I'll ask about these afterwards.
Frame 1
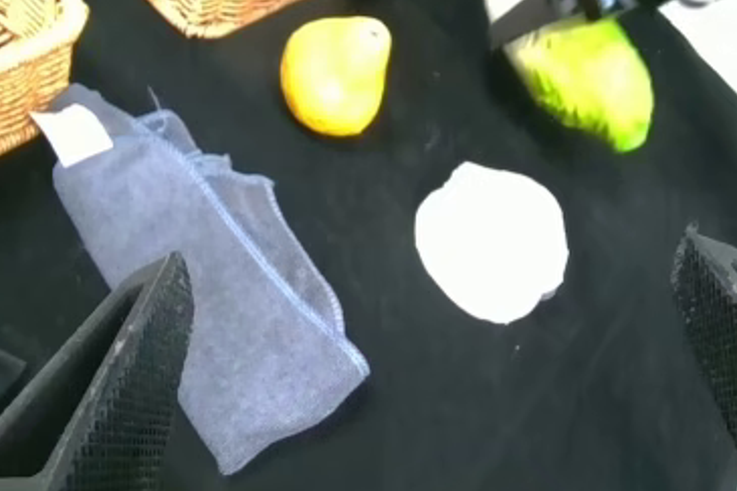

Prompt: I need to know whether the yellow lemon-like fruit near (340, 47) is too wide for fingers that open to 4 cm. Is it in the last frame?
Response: Yes.

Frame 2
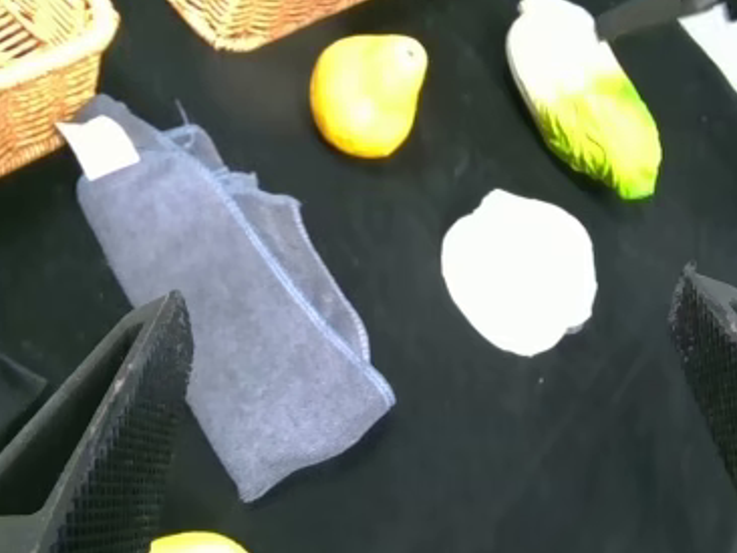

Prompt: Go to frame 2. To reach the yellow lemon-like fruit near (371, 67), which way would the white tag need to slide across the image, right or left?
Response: right

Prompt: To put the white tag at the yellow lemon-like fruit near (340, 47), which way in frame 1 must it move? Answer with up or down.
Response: up

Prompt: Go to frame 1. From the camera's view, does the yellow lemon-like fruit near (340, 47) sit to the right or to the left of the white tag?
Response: right

